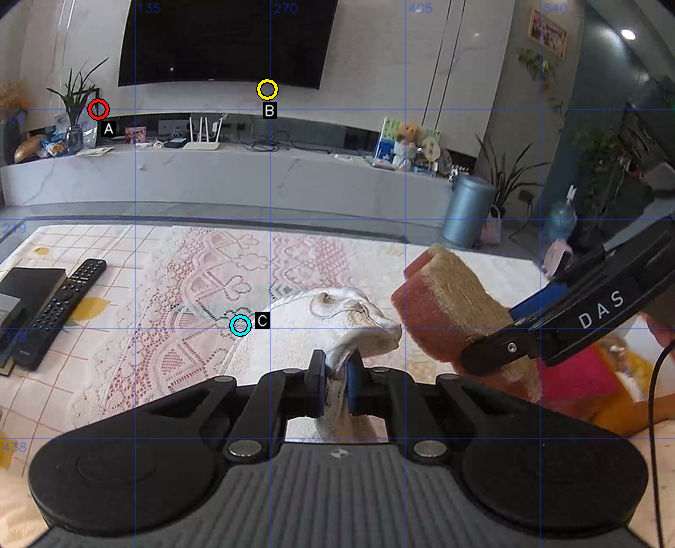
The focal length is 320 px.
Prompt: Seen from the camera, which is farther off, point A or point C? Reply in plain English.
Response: It's point A.

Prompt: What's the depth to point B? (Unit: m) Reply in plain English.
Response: Looks like 1.49 m.

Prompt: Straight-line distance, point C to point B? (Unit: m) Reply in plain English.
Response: About 1.62 m, straight-line.

